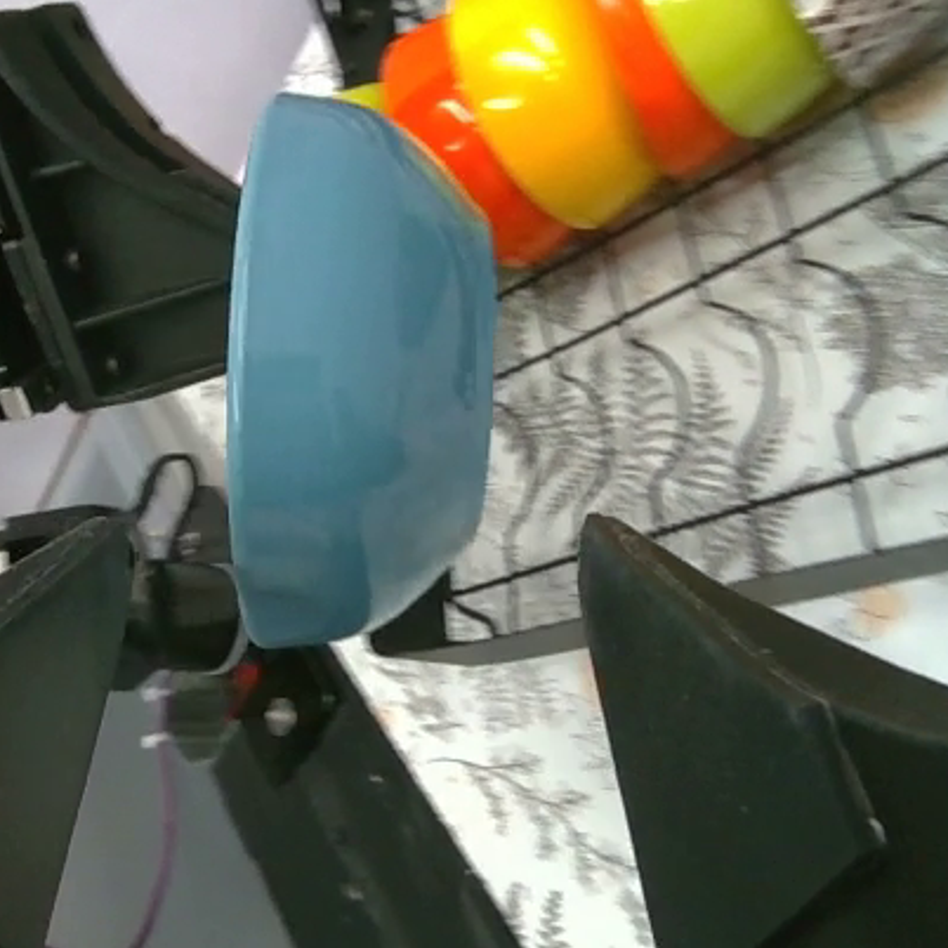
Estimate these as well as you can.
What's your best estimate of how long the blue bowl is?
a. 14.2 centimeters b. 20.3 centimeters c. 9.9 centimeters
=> c
